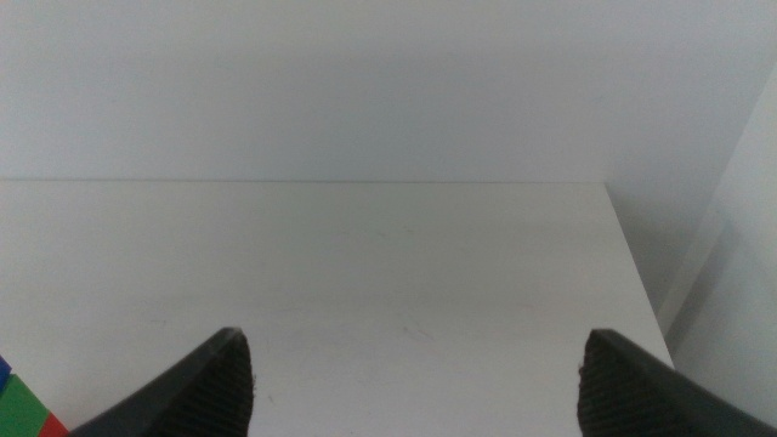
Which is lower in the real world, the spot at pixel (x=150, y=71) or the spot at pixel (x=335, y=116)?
It's the spot at pixel (x=335, y=116).
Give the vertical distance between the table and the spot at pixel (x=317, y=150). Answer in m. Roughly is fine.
It's 0.04 m up.
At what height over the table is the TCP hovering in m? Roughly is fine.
The tips are 0.31 m up.
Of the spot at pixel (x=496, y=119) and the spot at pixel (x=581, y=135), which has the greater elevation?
It's the spot at pixel (x=496, y=119).
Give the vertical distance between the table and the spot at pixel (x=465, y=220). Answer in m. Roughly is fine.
It's 0.00 m up.
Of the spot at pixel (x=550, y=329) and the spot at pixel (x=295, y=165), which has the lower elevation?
The spot at pixel (x=550, y=329) is lower.
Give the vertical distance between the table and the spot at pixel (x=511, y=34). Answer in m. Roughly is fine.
It's 0.18 m up.
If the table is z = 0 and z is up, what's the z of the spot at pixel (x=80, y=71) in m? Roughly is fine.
It's 0.14 m up.
